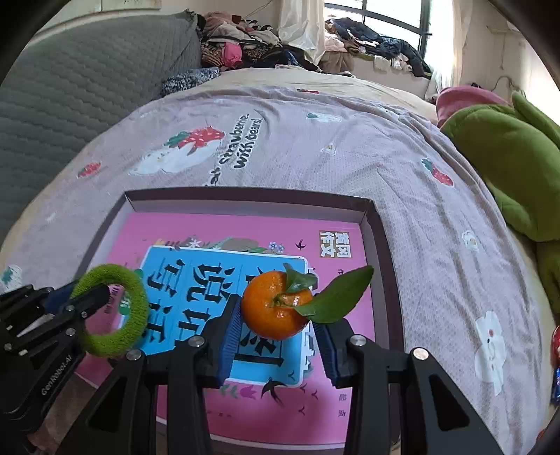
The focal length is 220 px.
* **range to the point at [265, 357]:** 145mm
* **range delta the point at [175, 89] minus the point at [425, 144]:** 388mm
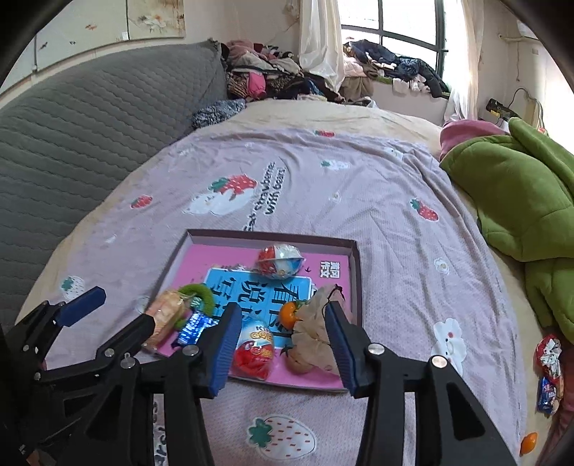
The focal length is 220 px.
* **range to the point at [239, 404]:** 211mm
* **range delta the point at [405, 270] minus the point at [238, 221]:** -97mm
